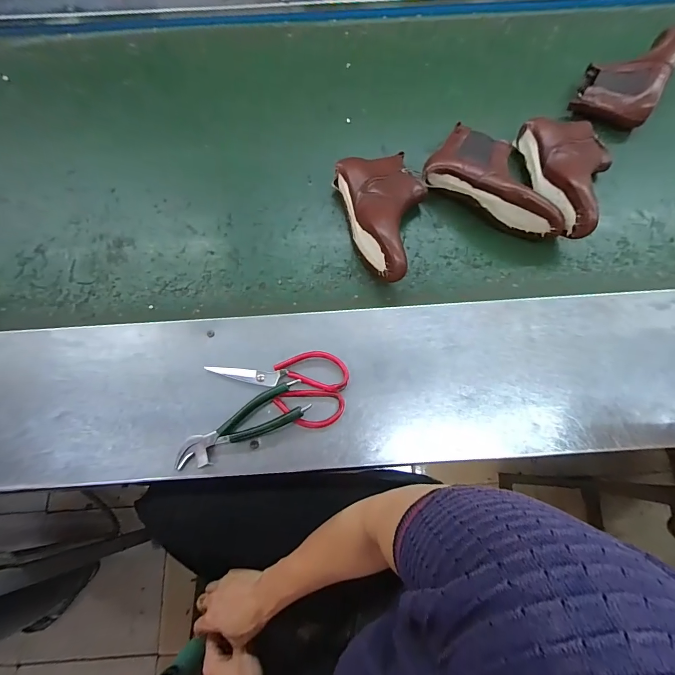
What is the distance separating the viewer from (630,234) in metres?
0.64

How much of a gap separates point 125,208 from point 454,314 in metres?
0.61

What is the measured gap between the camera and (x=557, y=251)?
0.63m

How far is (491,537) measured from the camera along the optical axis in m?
0.17

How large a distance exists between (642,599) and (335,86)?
0.91m

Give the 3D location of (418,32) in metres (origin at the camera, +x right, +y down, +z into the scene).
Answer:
(0.184, -0.692, 0.818)

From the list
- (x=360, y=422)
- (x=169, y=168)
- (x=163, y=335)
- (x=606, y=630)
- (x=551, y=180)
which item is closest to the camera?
(x=606, y=630)

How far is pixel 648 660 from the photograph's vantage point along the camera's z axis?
0.357 ft

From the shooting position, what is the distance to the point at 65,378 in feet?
1.76

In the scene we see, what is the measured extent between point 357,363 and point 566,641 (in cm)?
42.7

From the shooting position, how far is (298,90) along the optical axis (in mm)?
772

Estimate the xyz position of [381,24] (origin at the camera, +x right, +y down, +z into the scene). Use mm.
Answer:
(99, -712, 821)

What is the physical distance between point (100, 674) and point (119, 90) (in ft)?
5.36

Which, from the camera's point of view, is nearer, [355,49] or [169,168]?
[169,168]

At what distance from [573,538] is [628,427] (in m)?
0.46

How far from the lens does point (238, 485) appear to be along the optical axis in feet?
1.94

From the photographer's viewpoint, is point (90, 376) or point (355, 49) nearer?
point (90, 376)

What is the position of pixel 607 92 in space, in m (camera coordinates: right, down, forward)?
(0.514, -0.466, 0.685)

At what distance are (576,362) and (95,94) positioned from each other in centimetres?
109.1

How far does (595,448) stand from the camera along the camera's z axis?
0.49 meters

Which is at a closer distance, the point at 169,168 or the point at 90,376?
the point at 90,376

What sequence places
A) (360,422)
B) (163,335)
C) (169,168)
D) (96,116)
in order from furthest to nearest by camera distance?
(96,116), (169,168), (163,335), (360,422)

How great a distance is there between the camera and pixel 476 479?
119.2 cm
